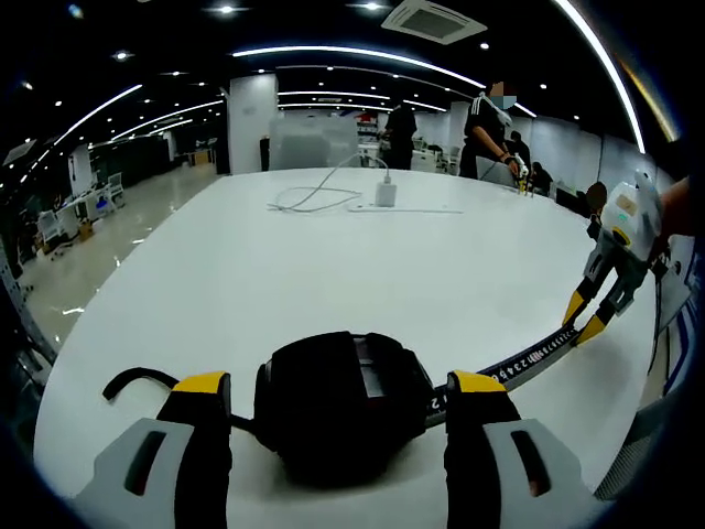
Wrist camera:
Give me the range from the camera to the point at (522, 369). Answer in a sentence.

The camera sees the point at (522, 369) at a depth of 0.149 metres.

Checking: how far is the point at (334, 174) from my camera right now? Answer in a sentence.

The z-distance from the camera to the point at (334, 174) is 0.860 metres.

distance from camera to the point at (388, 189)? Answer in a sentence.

The depth at the point at (388, 189) is 0.484 metres.

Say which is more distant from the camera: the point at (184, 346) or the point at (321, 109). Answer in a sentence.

Given the point at (184, 346) and the point at (321, 109), the farther one from the lens is the point at (321, 109).

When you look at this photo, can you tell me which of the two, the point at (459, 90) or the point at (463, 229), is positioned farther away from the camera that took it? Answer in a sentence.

In terms of distance to the camera, between the point at (459, 90) and the point at (463, 229) the larger belongs to the point at (459, 90).

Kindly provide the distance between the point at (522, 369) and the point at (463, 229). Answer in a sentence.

In the real scene, the point at (522, 369) and the point at (463, 229) are separated by 0.360 metres, point to point.

